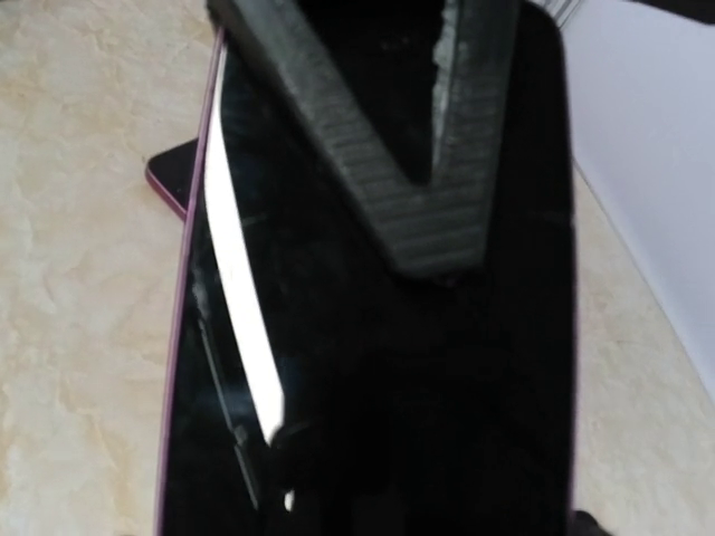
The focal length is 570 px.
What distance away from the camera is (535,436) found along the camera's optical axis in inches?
3.65

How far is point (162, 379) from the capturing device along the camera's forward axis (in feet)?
0.837

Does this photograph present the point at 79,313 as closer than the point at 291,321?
No

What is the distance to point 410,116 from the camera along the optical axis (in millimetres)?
99

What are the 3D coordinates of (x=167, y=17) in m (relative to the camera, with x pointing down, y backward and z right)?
(-0.209, -0.440, -0.154)

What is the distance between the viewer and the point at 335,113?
93mm

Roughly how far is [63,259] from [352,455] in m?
0.233

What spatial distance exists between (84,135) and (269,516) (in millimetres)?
305

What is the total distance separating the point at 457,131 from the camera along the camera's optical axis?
9.3 cm

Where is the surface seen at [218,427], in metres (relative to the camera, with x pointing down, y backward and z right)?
(0.026, -0.090, -0.022)

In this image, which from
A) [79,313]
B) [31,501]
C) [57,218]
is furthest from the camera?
[57,218]

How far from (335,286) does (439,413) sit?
0.089 ft

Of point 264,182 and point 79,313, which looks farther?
point 79,313

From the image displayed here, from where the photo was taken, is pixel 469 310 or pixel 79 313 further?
pixel 79 313

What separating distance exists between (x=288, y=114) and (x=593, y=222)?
503 millimetres

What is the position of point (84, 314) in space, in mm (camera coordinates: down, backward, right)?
(22, -257, -128)

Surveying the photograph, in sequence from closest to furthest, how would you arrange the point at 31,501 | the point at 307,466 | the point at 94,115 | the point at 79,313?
the point at 307,466 < the point at 31,501 < the point at 79,313 < the point at 94,115

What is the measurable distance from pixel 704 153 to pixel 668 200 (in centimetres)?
6.0

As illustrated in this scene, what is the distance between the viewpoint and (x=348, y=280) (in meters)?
0.095

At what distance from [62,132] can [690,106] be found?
1.794 feet

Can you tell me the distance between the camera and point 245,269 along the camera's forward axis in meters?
0.095

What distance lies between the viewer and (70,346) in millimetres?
244

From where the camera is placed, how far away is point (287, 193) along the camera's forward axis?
0.324 ft
